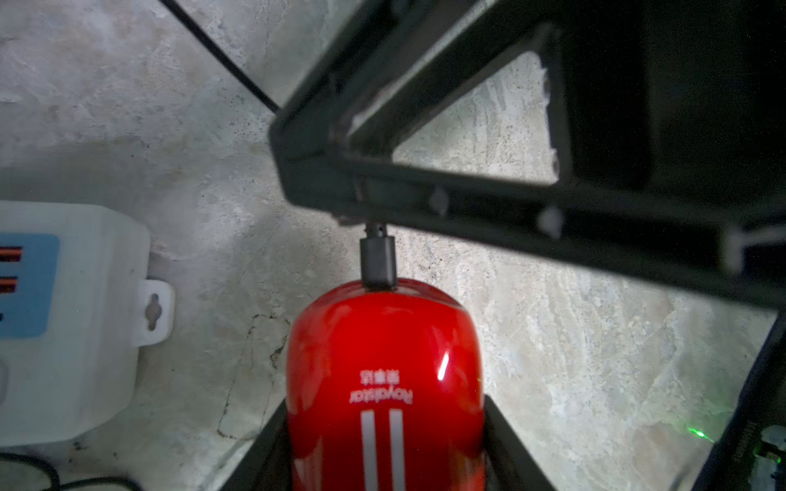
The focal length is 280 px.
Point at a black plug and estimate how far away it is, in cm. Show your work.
Location: (377, 261)
Edges: (360, 257), (395, 255)
Span in pixels = √((395 - 360)² + (257 - 255)²) = 35 px
Physical span ≈ 1.0 cm
Depth = focal length · physical span / span in pixels = 280 · 1.0 / 35 = 8.0 cm
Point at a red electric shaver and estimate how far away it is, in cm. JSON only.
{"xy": [382, 374], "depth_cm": 6.6}
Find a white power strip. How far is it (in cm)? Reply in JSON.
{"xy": [72, 318], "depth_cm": 9.9}
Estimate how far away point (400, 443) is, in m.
0.065
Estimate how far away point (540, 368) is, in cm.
17.0
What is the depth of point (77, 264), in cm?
10.2
